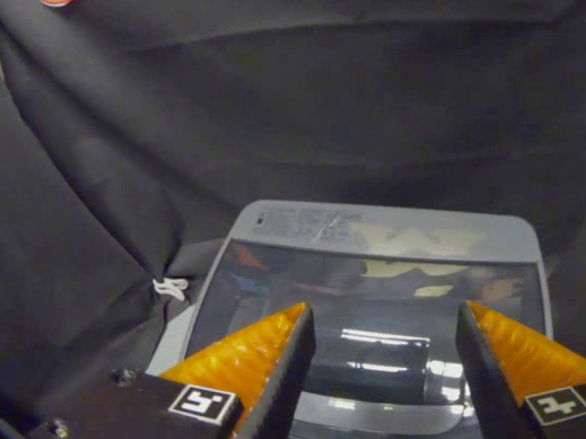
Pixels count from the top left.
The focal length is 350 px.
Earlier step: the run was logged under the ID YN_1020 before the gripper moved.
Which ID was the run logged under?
YN_1020
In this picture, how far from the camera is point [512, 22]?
About 368 mm.
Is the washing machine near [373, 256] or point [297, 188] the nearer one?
The washing machine near [373, 256].
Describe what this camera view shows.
Two gripper fingers with orange inner faces and black-and-white markers reach in from the bottom of the view. Between and beyond them is a grey-framed object with a dark, shiny, see-through panel that catches bright reflections. Dark, wrinkled cloth fills the background.
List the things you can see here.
Gripper fingers, square markers, grey-framed object with dark panel, dark cloth, small white item, red item at the edge
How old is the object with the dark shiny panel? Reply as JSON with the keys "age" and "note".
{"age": null, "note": "The photo can't show how old it is."}
